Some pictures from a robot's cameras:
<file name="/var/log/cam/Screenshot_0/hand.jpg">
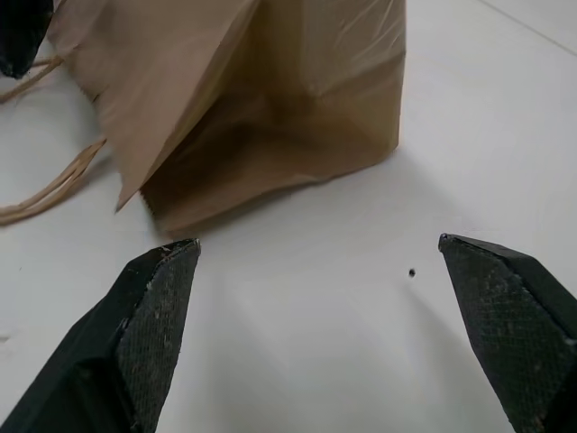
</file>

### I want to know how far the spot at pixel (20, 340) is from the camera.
Looks like 13.3 centimeters.

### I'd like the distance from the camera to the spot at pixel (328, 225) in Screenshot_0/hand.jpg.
I'd estimate 16.7 centimeters.

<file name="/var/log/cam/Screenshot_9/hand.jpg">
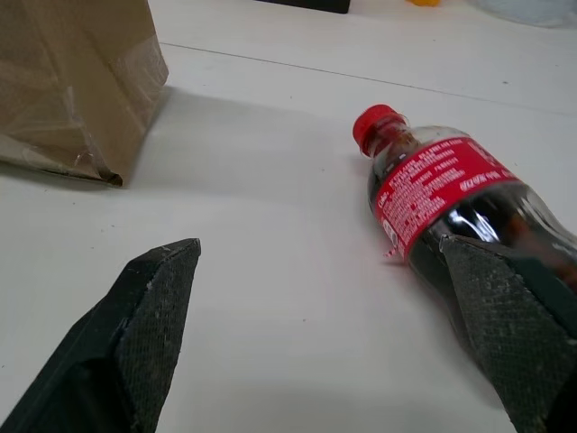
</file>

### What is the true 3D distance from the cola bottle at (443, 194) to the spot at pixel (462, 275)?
About 6.7 centimeters.

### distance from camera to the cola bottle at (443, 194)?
Roughly 15.1 centimeters from the viewpoint.

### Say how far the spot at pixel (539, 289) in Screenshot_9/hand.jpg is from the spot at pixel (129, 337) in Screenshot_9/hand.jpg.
I'd say 7.6 centimeters.

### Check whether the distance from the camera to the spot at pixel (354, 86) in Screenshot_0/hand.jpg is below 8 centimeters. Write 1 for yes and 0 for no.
0

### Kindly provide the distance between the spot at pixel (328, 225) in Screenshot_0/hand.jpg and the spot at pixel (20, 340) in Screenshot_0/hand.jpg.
Approximately 13.3 centimeters.

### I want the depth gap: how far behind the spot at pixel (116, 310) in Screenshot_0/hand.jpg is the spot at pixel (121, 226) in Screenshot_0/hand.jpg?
Close to 9.7 centimeters.

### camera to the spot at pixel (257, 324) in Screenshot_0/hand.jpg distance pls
I'd say 13.4 centimeters.

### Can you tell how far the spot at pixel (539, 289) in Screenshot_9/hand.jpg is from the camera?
Depth: 6.7 centimeters.

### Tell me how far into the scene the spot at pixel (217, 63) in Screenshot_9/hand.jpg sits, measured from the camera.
32.0 centimeters.

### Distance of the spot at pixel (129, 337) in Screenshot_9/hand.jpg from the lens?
6.1 centimeters or so.

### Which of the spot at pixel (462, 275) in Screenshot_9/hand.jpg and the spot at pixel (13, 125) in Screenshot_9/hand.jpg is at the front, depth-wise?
the spot at pixel (462, 275) in Screenshot_9/hand.jpg

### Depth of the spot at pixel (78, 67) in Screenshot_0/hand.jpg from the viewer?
Looks like 19.6 centimeters.

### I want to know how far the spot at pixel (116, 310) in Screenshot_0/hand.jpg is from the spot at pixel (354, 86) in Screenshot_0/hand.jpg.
12.5 centimeters

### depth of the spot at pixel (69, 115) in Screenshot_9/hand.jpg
I'd estimate 16.6 centimeters.

